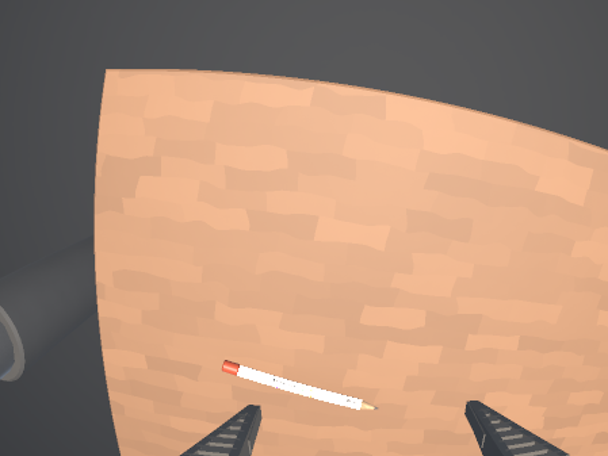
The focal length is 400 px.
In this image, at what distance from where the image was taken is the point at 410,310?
27.2cm

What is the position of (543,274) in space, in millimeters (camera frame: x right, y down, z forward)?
(181, 33, 261)

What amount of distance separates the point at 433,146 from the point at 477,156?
0.104 feet

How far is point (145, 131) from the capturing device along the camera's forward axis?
10.06 inches

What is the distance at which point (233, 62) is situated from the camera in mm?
910

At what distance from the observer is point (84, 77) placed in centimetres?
92.9

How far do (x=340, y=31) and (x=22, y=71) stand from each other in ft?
3.066

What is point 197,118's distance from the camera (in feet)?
0.828

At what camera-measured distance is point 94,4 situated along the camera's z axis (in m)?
0.887

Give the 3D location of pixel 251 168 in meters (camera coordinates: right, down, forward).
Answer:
(-0.035, -0.039, 0.257)

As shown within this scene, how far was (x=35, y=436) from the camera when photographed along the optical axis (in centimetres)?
120.2

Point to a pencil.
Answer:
(295, 386)

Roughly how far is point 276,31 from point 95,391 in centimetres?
121.3

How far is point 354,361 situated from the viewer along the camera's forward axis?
28.2 cm
